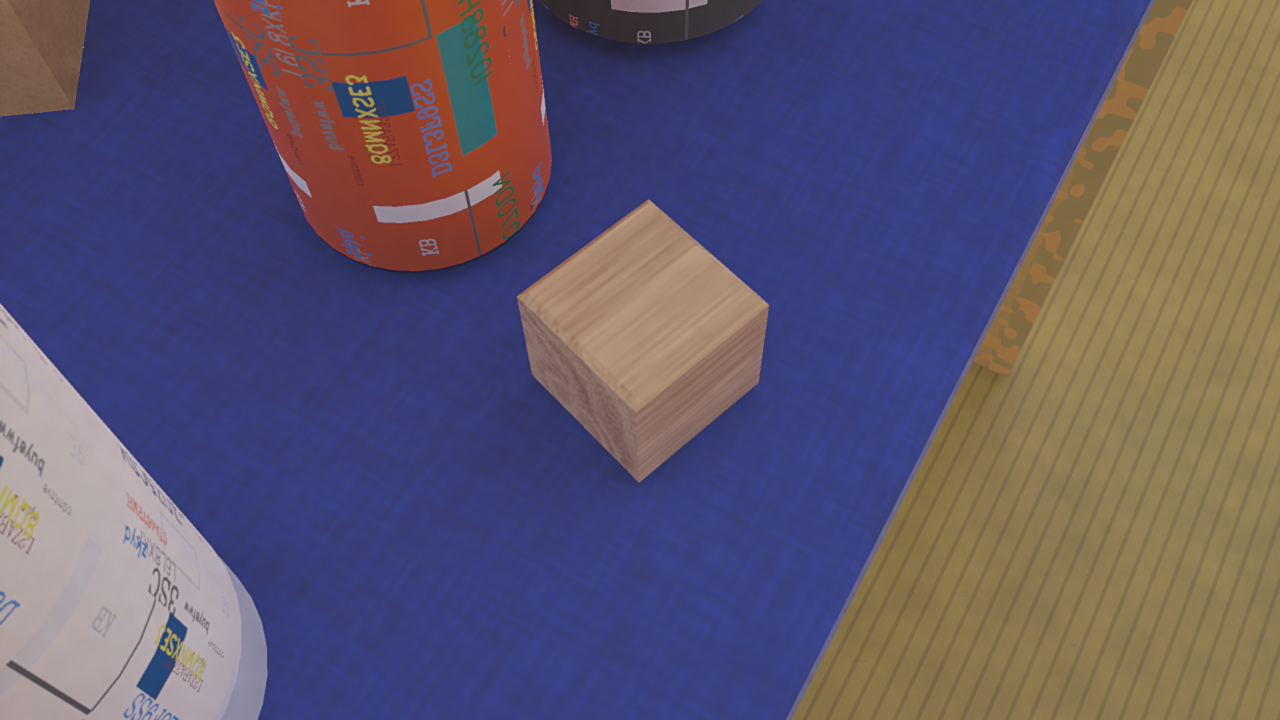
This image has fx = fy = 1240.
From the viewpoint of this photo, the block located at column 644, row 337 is 20.7 cm away.
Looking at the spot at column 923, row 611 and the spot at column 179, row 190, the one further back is the spot at column 923, row 611.
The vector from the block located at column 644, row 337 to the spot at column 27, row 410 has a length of 10.0 cm.
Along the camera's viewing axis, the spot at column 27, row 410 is 13.3 cm out.
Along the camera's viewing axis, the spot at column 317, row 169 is 22.3 cm out.
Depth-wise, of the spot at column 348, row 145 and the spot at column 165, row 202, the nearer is the spot at column 348, row 145.
